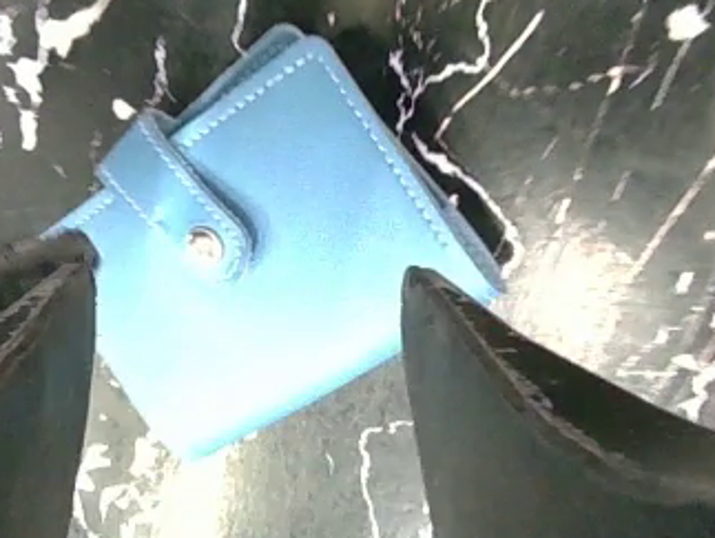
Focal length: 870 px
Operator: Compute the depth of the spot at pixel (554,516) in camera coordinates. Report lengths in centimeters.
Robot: 8.0 centimeters or so.
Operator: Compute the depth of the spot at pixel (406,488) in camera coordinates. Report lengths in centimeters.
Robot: 24.5 centimeters or so.
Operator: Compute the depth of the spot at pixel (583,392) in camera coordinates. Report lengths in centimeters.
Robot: 9.7 centimeters or so.
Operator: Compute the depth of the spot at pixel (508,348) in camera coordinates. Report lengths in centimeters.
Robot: 11.0 centimeters or so.
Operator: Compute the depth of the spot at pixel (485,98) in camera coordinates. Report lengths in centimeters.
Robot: 19.6 centimeters or so.
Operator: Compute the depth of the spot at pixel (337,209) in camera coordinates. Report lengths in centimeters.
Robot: 19.8 centimeters or so.
